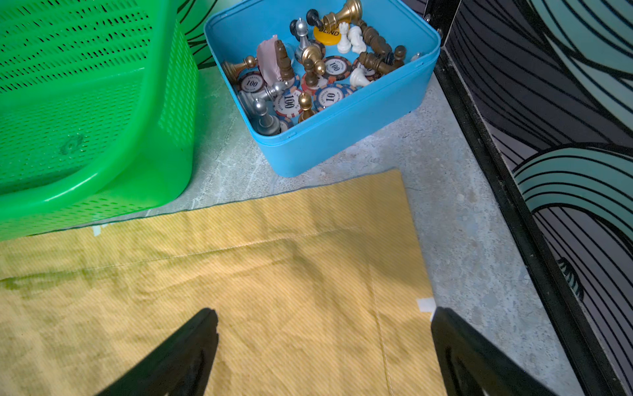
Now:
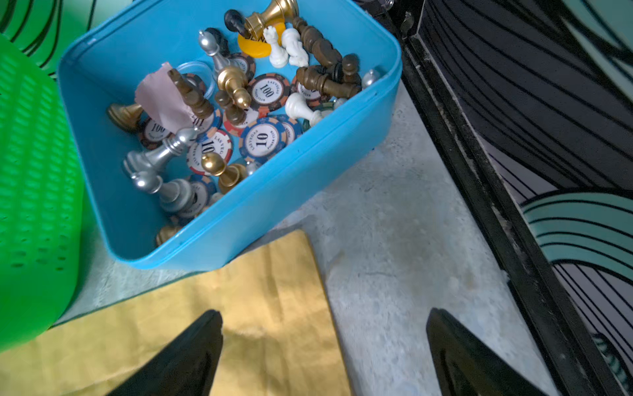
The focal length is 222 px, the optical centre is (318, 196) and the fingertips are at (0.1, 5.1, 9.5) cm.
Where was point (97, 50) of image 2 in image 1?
[224, 23]
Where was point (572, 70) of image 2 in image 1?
[548, 66]
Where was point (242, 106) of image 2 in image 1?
[319, 73]
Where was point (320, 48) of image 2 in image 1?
[377, 41]
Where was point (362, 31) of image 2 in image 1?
[411, 27]
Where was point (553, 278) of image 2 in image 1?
[531, 221]
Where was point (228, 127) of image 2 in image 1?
[304, 87]
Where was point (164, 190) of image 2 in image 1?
[266, 117]
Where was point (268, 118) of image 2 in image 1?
[335, 84]
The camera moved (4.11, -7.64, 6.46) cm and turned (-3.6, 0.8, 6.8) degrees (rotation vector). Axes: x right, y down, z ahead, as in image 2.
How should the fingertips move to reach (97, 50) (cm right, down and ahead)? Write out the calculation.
Same point in image 1: (224, 23)
Lens distortion: small
Corrected for the turn = (224, 23) rotated by (3.6, -0.8, -6.8) degrees = (193, 12)
Parallax in x = 193 - 97 = 96 px
Pixels from centre = 193 - 318 = -125 px
Depth = (focal length * move right - pixels from centre * move ahead) / parallax = (222 * 4.11 - (-125) * 6.46) / 96 = (912.42 - (-807.5)) / 96 = 1719.92 / 96 = 17.9 cm
Right of the camera ~ -17.9 cm
Down from the camera ~ -10.9 cm
From the fingertips = (right, down, depth) - fingertips = (-17.9, -10.9, 17.9) - (0.1, 5.1, 9.5) = (-18.0, -16.0, 8.4) cm
Between the fingers? no
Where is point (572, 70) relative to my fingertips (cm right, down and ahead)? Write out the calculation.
Same point in image 1: (548, 66)
Lens distortion: small, but non-square pixels can throw off triangulation
Estimated depth ~ 13.2 cm
Right of the camera ~ 15.2 cm
Down from the camera ~ -7.0 cm
From the fingertips = (right, down, depth) - fingertips = (15.2, -7.0, 13.2) - (0.1, 5.1, 9.5) = (15.1, -12.1, 3.7) cm
Between the fingers? no
